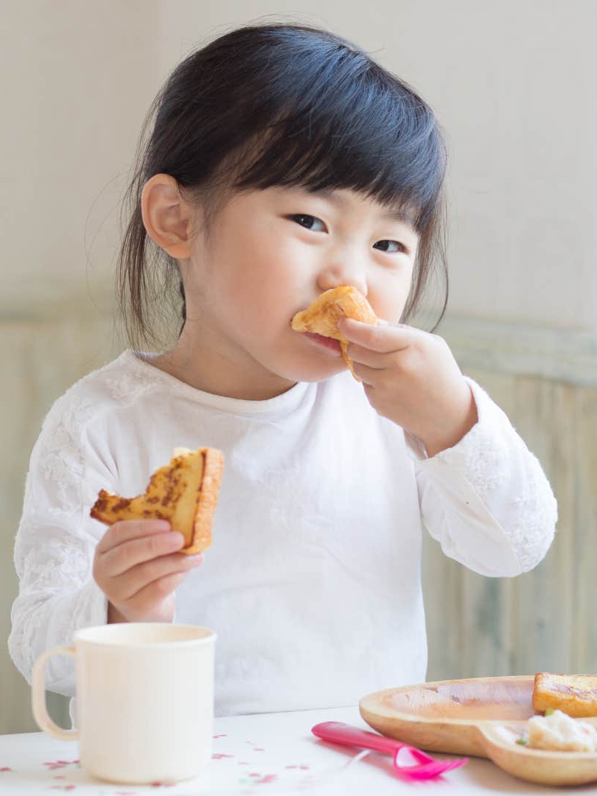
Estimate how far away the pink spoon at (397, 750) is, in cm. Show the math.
Edges: (311, 728), (447, 771)
Physical span across the view ≈ 7.0 cm
Span in the image = √((447 − 311)² + (771 − 728)²) = 143 px
Focal length ≈ 2910 px
Distance from the camera = focal length × physical span / span in the image = 2910 × 7.0 / 143 = 142.4 cm
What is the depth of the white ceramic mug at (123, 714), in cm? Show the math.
Edges: (31, 700), (214, 700)
Physical span across the view ≈ 8.7 cm
Span in the image = 214 − 31 = 183 px
Distance from the camera = focal length × physical span / span in the image = 2910 × 8.7 / 183 = 138.3 cm
